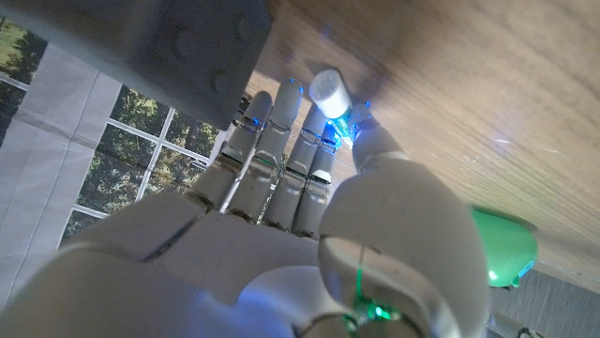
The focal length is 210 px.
**How far does the grey block at 178,47 lie from the point of view of this shot? [mm] Number only.**
59

**For the log: distance between the marker at 329,95 and the point at 357,48? [mm] Number only.**
26

**Give me the depth of the marker at 329,95. [mm] Number only.**
111

**Please verify whether the lens is less than 60 mm from the point at 388,129.**
No

**For the point at 400,132 and the point at 521,129, whose distance to the camera is larger?**
point at 400,132

**Find the depth of the point at 91,130. [mm] Number only.**
475

